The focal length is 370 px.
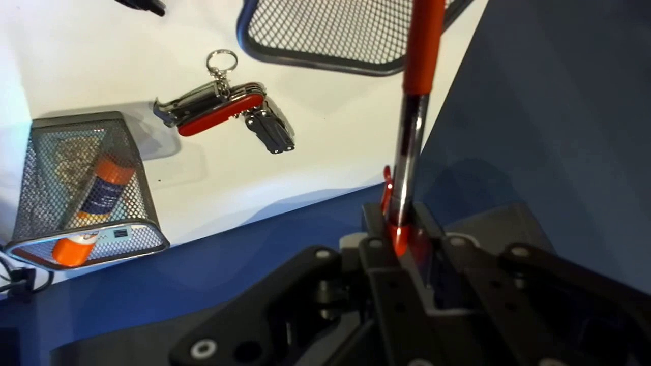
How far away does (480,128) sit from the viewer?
735 mm

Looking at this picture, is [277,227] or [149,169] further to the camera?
[277,227]

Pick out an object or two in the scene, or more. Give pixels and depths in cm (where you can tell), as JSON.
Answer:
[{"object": "red-ended pen", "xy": [411, 131], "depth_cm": 13.8}, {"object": "dark wire-mesh basket", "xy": [330, 35]}]

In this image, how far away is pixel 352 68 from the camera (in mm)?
187

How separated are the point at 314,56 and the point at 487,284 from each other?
0.126 m

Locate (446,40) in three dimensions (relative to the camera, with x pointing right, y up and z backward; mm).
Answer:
(118, 145, -372)

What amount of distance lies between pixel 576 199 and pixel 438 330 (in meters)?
0.734

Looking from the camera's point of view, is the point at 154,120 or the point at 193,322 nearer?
the point at 154,120

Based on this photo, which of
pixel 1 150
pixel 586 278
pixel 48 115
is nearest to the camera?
pixel 586 278

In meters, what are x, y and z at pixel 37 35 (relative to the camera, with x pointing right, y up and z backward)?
(-0.190, 0.098, -0.244)

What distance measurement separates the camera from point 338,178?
62.8 cm

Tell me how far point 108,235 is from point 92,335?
431mm

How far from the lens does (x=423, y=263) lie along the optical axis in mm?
141

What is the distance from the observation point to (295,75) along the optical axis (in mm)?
355

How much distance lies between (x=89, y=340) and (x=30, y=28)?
0.503 metres

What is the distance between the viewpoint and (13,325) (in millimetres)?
636

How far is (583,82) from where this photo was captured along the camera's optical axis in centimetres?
76.4

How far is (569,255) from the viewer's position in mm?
648
